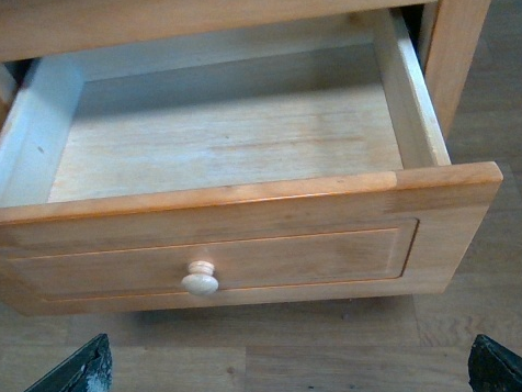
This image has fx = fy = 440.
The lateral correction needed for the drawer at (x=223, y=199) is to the left.
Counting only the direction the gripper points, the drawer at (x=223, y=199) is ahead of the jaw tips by 6in.
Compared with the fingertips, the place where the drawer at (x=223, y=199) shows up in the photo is higher.
